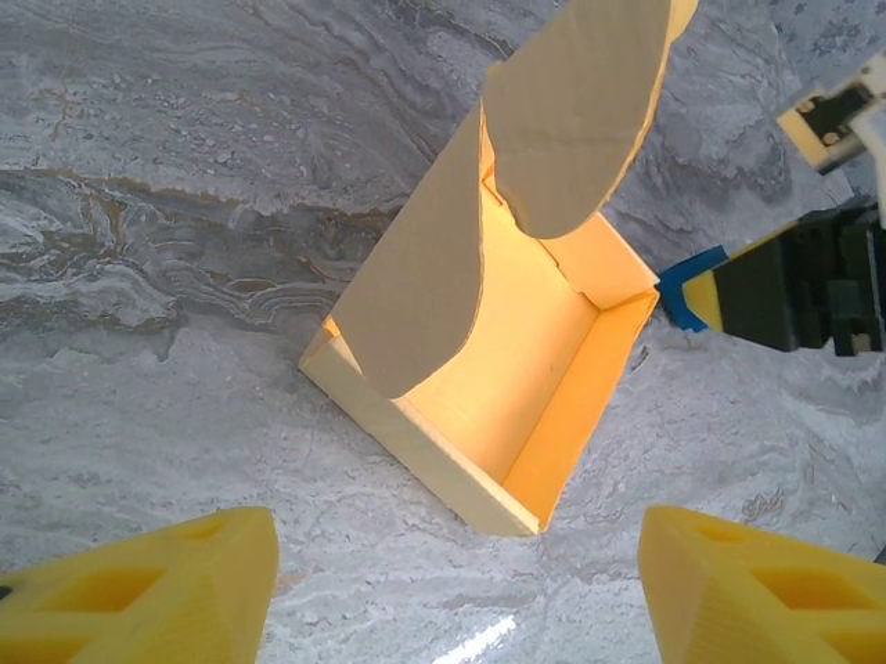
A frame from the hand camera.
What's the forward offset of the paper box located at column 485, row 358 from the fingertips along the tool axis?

15.8 cm ahead.

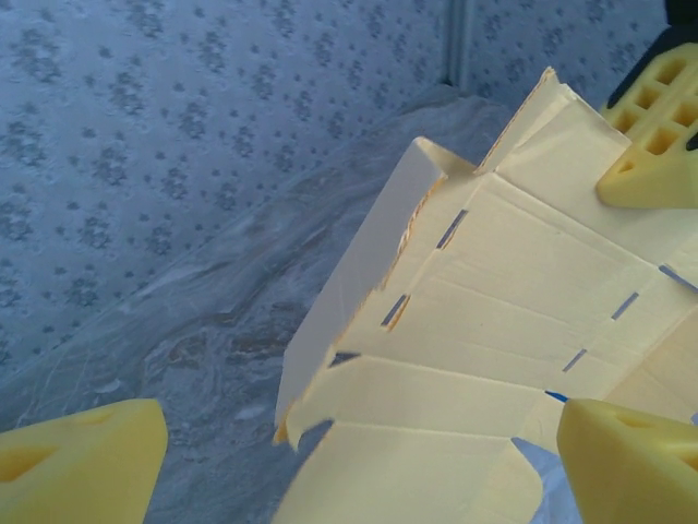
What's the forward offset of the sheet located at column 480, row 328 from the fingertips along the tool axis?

10.6 cm ahead.

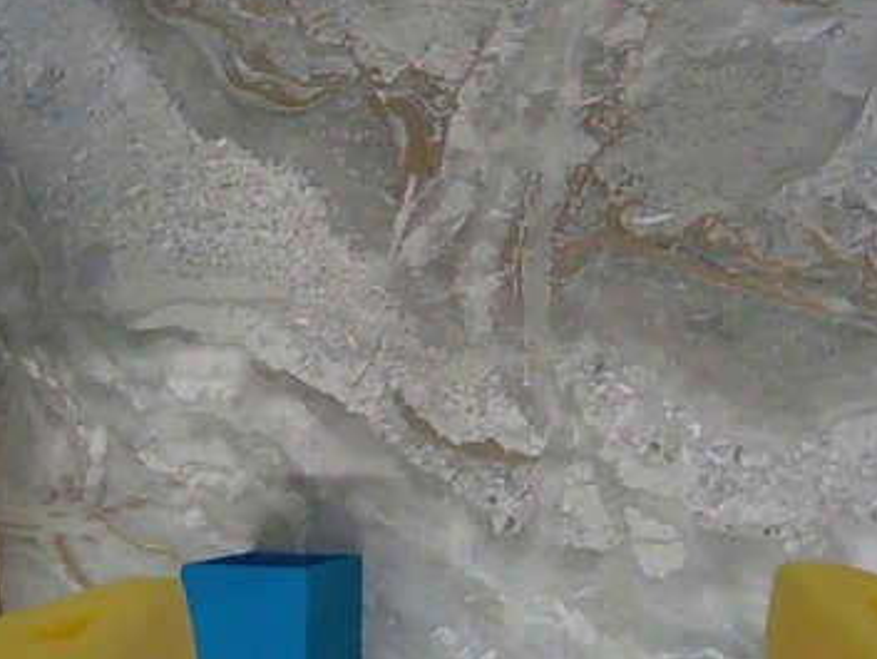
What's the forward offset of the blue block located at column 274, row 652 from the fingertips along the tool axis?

8.2 cm ahead.

